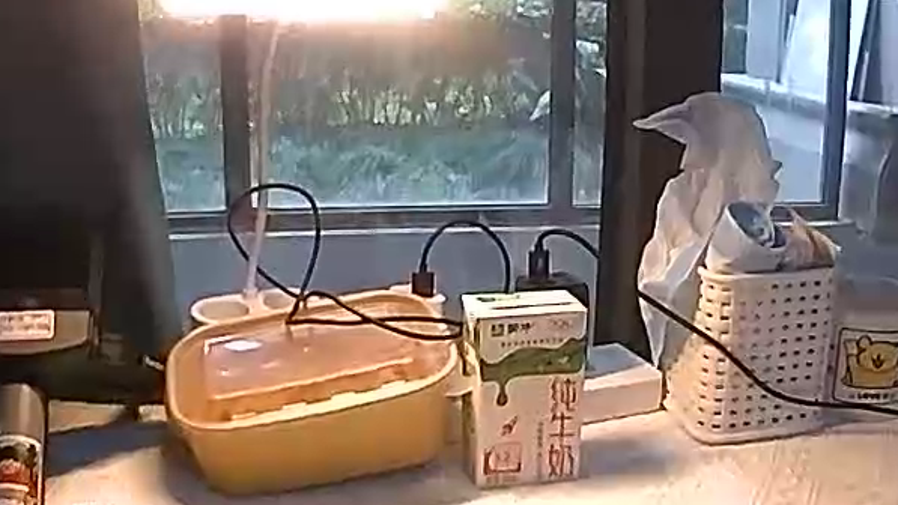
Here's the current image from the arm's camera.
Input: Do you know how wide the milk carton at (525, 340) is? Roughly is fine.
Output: 7 centimetres.
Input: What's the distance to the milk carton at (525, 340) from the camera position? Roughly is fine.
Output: 51 centimetres.
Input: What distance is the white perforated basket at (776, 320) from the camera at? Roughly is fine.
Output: 55 centimetres.
